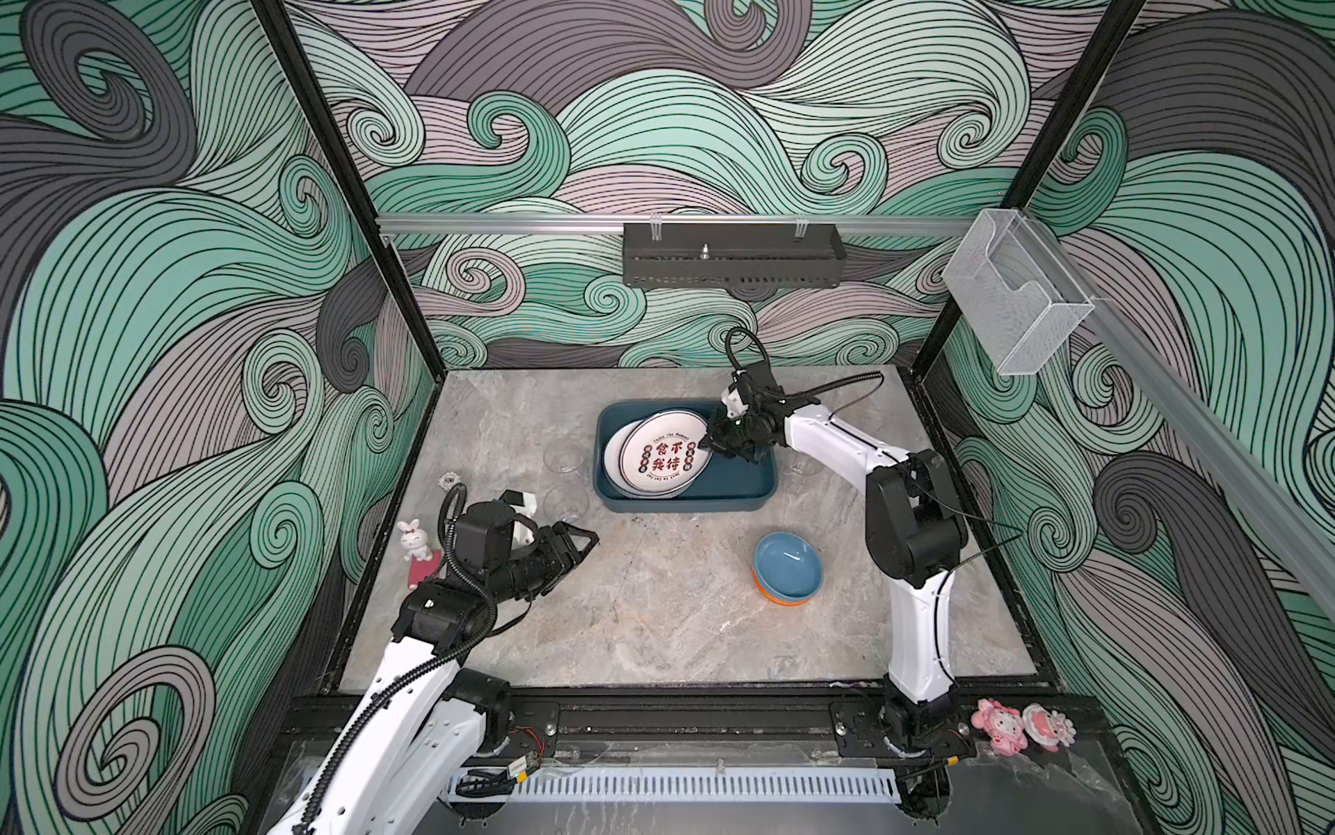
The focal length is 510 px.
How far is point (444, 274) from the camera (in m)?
1.089
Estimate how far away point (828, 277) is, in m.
0.949
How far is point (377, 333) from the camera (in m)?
1.028
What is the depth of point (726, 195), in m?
0.965
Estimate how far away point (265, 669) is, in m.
0.725
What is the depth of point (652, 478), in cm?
98.1
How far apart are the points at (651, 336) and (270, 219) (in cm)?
73.7
